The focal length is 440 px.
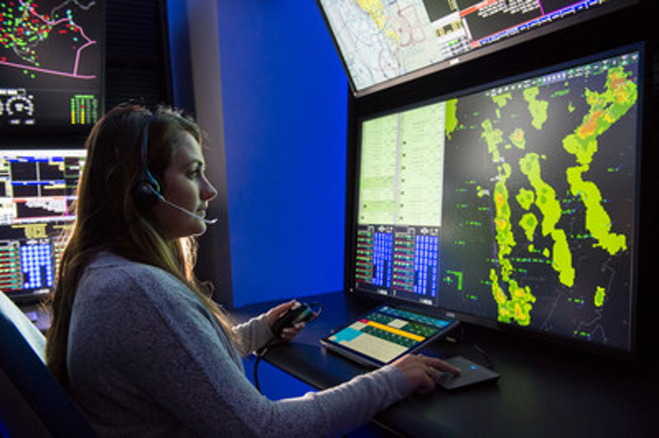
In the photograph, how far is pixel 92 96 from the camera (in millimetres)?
1621

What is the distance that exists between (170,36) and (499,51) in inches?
51.3

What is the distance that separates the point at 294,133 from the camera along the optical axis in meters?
1.65

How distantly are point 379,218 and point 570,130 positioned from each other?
1.82ft

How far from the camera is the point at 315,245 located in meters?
1.73

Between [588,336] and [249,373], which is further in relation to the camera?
[249,373]

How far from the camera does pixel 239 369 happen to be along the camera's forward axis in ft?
2.29

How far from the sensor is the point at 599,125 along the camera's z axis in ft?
2.71

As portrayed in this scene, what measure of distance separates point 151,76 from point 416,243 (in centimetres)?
133

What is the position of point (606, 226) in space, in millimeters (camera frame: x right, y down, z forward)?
(509, 13, 811)

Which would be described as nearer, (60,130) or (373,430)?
(373,430)

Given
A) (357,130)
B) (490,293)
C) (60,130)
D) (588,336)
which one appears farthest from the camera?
(60,130)

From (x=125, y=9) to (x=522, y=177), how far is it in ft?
5.34

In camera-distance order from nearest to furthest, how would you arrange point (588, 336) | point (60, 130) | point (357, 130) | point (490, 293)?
point (588, 336) → point (490, 293) → point (357, 130) → point (60, 130)

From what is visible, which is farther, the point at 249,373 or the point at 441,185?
the point at 249,373

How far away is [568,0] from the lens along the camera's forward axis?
0.88 m

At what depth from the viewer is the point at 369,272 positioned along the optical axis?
1.29 m

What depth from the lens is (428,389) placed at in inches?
28.7

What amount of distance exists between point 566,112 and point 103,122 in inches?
34.9

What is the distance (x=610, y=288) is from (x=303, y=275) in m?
1.09

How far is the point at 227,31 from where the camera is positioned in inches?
59.2

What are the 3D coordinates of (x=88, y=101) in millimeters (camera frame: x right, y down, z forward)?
(-887, -431, 1621)

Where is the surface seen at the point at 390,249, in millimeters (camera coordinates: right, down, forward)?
(170, 84, 1229)
